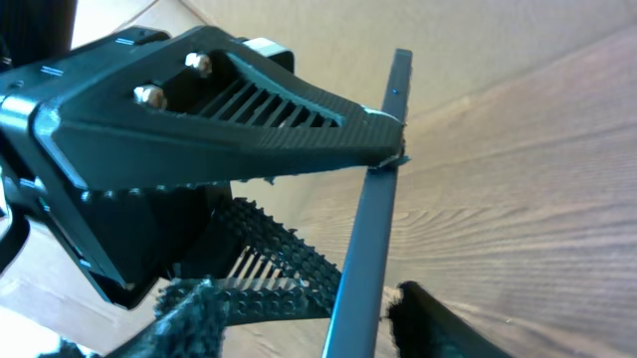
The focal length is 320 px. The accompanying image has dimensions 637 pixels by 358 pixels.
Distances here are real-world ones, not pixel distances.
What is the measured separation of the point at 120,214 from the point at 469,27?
53.8 cm

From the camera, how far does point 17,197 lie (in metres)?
0.102

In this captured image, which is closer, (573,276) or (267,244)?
(267,244)

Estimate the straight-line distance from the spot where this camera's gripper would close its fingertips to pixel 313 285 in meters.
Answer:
0.044

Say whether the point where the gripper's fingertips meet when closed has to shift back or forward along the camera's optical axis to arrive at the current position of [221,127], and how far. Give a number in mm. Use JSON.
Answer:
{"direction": "back", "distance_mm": 19}

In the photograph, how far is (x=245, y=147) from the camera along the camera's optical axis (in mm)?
74

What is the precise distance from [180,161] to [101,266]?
0.199ft

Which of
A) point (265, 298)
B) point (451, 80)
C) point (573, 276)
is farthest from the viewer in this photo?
point (451, 80)

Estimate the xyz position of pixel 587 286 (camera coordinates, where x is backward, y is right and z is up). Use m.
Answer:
(-0.254, 0.216, -0.087)

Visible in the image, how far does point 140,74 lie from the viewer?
83mm

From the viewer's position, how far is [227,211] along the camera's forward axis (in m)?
0.167

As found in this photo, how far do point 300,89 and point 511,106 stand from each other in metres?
0.475

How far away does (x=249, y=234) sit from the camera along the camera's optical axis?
0.160m

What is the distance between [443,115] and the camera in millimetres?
611

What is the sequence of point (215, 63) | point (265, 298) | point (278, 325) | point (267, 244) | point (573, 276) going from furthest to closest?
point (278, 325) → point (573, 276) → point (267, 244) → point (265, 298) → point (215, 63)

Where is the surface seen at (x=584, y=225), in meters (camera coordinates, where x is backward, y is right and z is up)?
(-0.284, 0.238, -0.042)

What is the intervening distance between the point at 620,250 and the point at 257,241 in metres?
0.285

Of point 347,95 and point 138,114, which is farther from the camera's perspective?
point 347,95

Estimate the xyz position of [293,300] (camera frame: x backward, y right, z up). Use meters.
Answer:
(-0.134, -0.009, -0.051)

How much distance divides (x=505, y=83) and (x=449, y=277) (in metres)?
0.338

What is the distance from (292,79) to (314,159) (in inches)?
1.25

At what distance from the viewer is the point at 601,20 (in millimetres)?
397

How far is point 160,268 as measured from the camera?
134mm

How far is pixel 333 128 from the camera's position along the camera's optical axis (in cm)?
8.0

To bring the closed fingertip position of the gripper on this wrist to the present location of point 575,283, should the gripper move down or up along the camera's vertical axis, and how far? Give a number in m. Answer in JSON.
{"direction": "down", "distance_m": 0.052}

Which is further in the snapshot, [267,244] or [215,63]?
[267,244]

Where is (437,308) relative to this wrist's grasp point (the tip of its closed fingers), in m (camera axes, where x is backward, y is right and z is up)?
(0.022, 0.028, 0.005)
